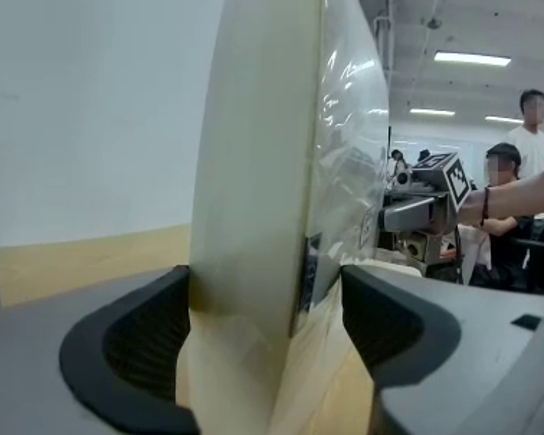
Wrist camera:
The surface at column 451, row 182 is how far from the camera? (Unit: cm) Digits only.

23.3

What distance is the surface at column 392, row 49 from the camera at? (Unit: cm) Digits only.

215.2

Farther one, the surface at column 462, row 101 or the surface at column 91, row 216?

surface at column 462, row 101

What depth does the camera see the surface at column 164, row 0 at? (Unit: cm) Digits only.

30.6

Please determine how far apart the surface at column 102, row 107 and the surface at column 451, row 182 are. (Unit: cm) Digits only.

58.6

